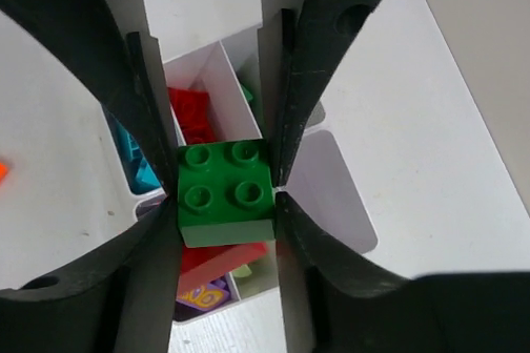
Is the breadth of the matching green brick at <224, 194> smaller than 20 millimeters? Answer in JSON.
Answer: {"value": false}
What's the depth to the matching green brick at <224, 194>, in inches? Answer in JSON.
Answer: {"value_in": 5.4}
